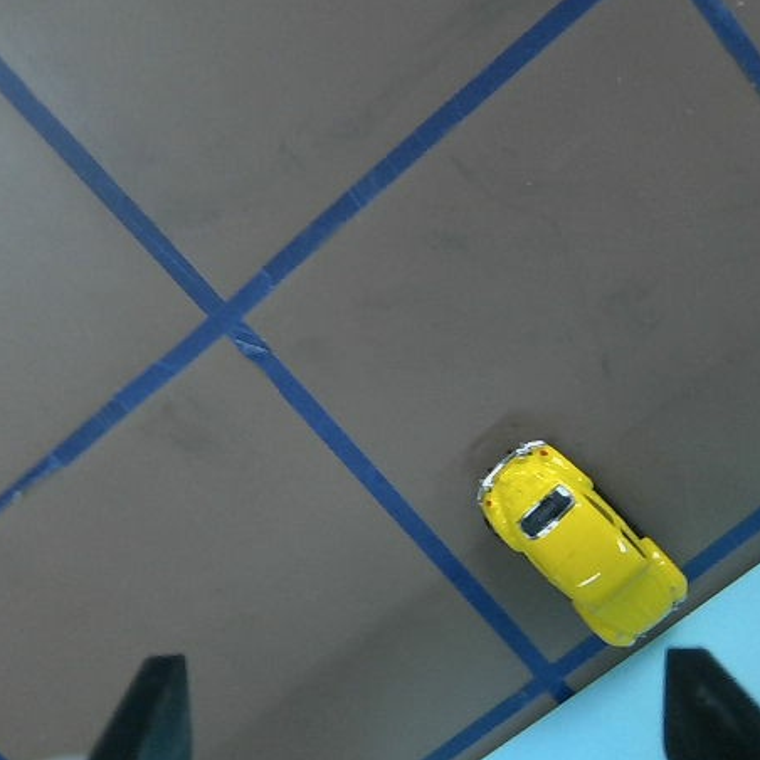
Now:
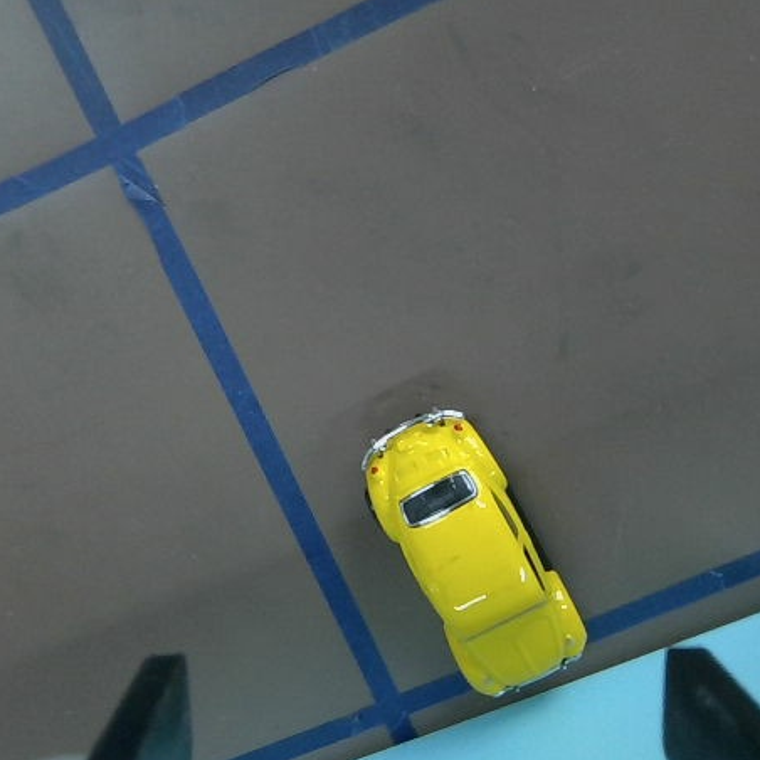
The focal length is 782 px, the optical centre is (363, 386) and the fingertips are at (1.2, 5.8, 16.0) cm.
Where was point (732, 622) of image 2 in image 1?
out of view
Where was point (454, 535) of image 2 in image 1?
[566, 536]
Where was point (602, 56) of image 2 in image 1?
[574, 144]
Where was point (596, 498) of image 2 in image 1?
[663, 472]
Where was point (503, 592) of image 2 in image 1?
[613, 567]
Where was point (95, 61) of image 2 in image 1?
[192, 262]
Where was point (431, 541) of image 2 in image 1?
[550, 545]
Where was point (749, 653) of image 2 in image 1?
out of view
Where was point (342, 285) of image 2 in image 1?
[423, 370]
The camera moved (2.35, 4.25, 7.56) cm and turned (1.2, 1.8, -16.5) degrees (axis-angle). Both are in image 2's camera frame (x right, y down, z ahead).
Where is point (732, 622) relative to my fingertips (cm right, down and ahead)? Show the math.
Match in image 1: out of view, so can't triangulate
Estimated depth ≈ 30.3 cm
Right of the camera = (x − centre x) × depth / focal length = (732 − 363) × 30.3 / 782 = 14.3 cm
Down from the camera = (y − centre y) × depth / focal length = (622 − 386) × 30.3 / 782 = 9.1 cm
Offset = (right, down, depth) − fingertips = (14.3, 9.1, 30.3) − (1.2, 5.8, 16.0) = (13.1, 3.3, 14.3) cm
Would closing now pinch that exact spot? no
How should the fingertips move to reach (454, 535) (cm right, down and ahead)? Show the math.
Match in image 1: (566, 536)
Lens distortion: small
Without the rotation = (566, 536) rotated by (-1.2, -1.8, 16.5) degrees = (488, 600)
Disparity in y = 600 − 535 = 65 px
Pixels from centre = 600 − 386 = 214 px
Depth = (focal length × move down − pixels from centre × move ahead) / disparity = (782 × 4.25 − 214 × 7.56) / 65 = (3323.5 − 1617.84) / 65 = 1705.66 / 65 = 26.2 cm
Right of the camera = (x − centre x) × depth / focal length = (454 − 363) × 26.2 / 782 = 3.0 cm
Down from the camera = (y − centre y) × depth / focal length = (535 − 386) × 26.2 / 782 = 5.0 cm
Offset = (right, down, depth) − fingertips = (3.0, 5.0, 26.2) − (1.2, 5.8, 16.0) = (1.8, -0.8, 10.2) cm
Would closing now pinch that exact spot? no
